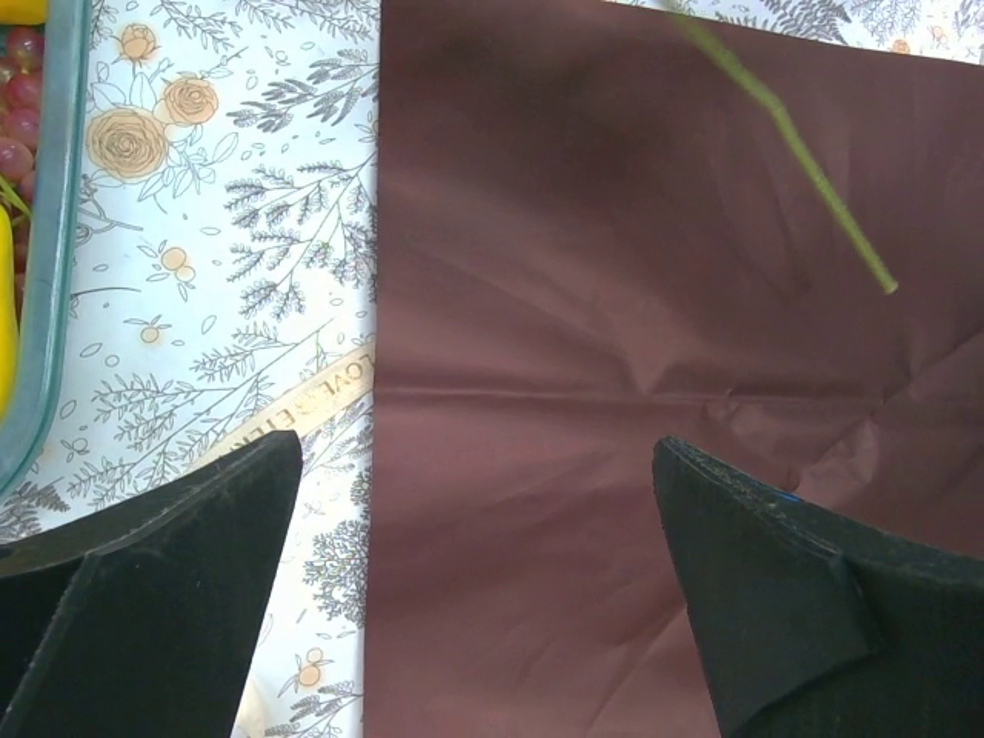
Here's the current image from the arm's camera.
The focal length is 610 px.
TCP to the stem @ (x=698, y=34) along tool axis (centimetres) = 36.3
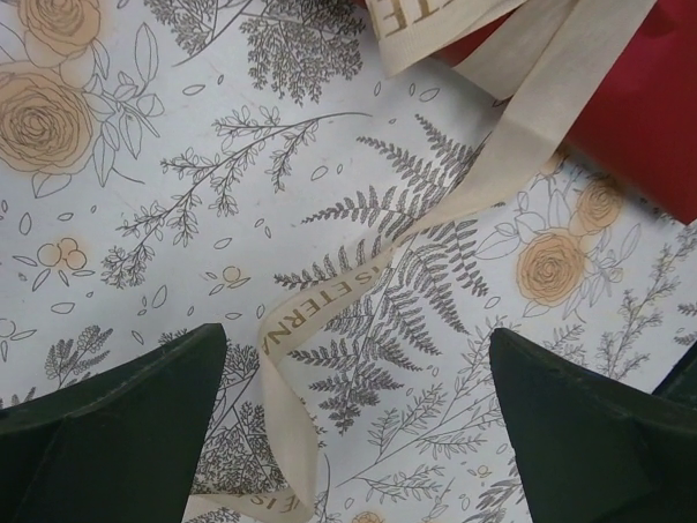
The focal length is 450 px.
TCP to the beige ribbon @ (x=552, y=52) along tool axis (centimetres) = 8.1
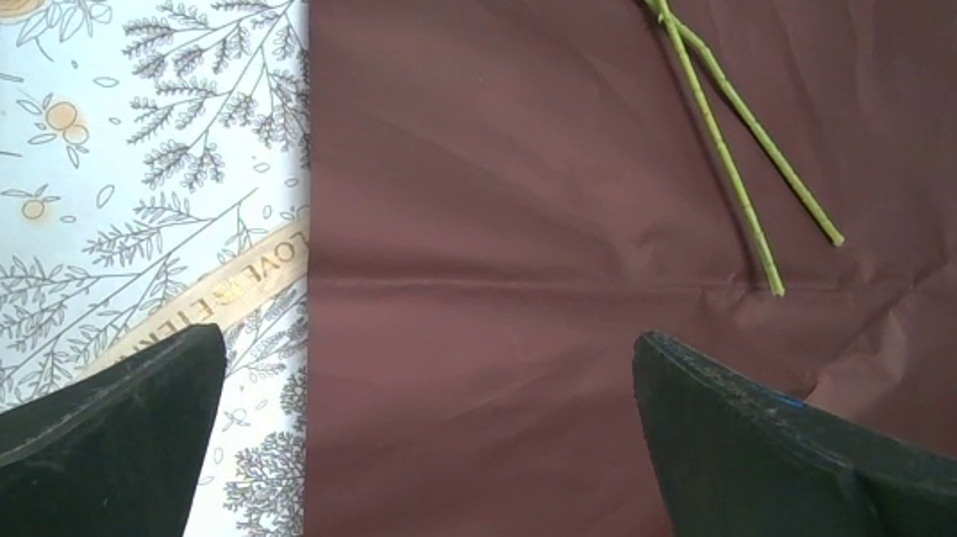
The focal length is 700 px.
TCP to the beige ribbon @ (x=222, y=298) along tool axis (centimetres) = 10.7
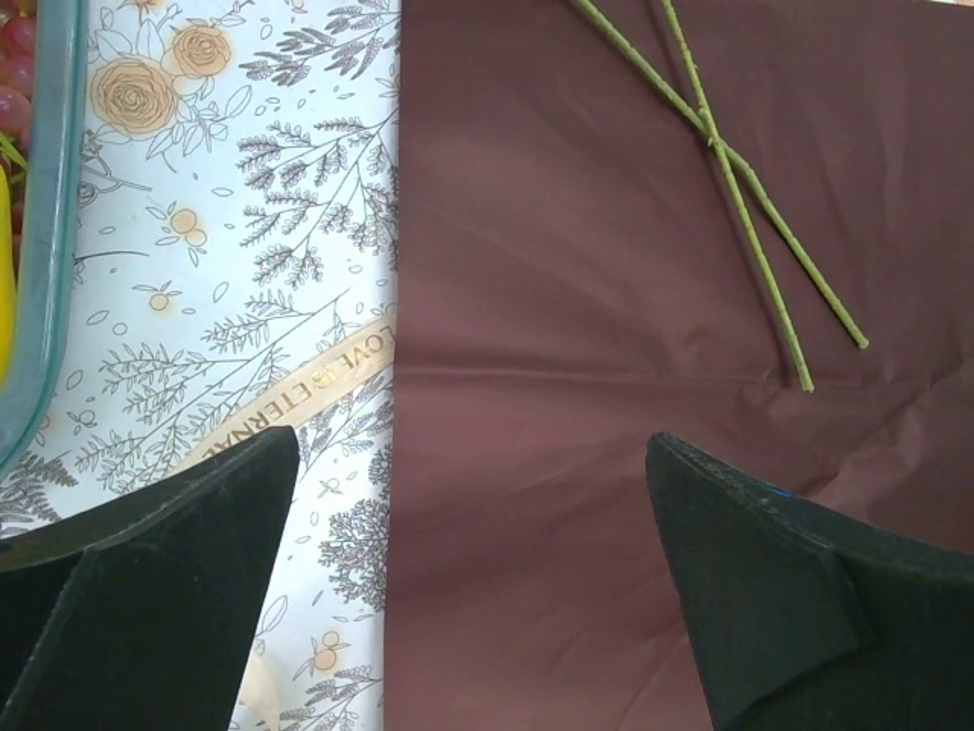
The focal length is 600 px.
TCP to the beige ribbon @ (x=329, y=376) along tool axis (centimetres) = 11.6
